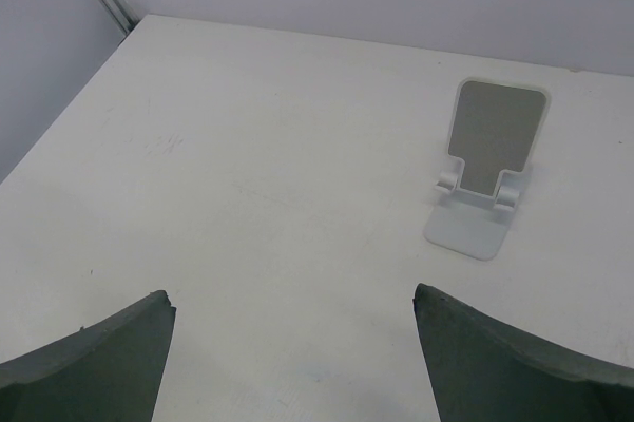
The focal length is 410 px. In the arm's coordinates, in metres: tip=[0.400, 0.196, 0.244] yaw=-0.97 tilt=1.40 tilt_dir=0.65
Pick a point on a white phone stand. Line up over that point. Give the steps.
White phone stand: pixel (484, 170)
Spot straight below the gripper: (379, 399)
Gap right in the image ≈ 0.111 m
Gap up in the image ≈ 0.163 m
Image right, in the arm's axes = (cos(yaw), sin(yaw)) = (cos(-0.97), sin(-0.97)) = (0.565, -0.825)
Image up, in the arm's axes = (-sin(yaw), cos(yaw)) = (0.825, 0.565)
Move = gap right × image right + gap up × image up = 0.111 × (0.565, -0.825) + 0.163 × (0.825, 0.565) = (0.197, 0.001) m
Goal = tip + move = (0.400, 0.196) + (0.197, 0.001) = (0.597, 0.197) m
Length of the move = √(0.197² + 0.001²) = 0.197 m
Already lined up (within 0.02 m)? 0.197 ≥ 0.02, so no
